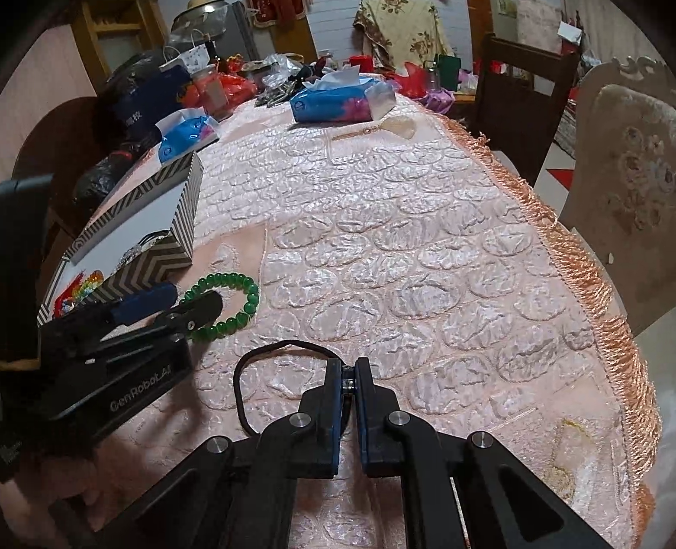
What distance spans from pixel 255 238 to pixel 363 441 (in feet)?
0.581

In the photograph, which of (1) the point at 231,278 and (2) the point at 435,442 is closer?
(2) the point at 435,442

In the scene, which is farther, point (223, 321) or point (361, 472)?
point (223, 321)

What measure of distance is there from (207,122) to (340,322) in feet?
1.679

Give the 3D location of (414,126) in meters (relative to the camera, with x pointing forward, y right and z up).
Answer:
(0.287, 0.094, 0.187)

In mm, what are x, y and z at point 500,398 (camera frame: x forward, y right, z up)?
(99, 78, -57)

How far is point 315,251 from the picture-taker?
0.183 m

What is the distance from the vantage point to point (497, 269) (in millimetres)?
144

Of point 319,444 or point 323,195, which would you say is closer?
point 319,444

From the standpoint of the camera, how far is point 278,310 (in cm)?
15.8

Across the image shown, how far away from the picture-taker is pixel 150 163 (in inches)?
21.33

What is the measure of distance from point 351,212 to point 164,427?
0.662ft

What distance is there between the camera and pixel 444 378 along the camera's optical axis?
113mm

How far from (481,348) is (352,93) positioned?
1.133ft

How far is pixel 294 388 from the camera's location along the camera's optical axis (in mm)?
125

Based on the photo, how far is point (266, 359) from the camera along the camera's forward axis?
0.138m

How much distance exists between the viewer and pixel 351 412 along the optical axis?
11.1 centimetres
